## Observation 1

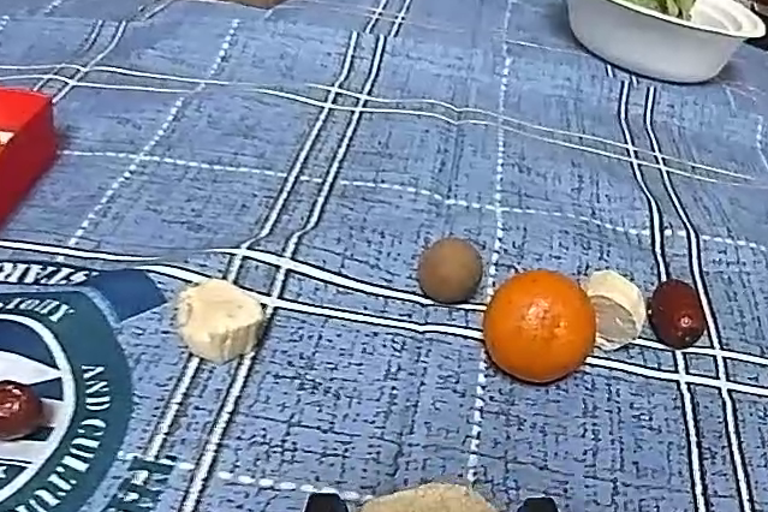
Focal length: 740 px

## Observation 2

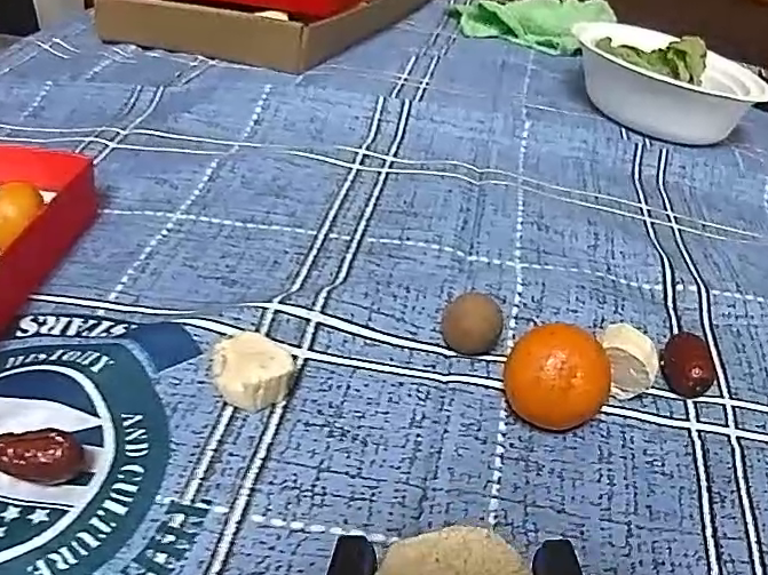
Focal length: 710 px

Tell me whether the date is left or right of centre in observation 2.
right

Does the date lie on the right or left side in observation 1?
right

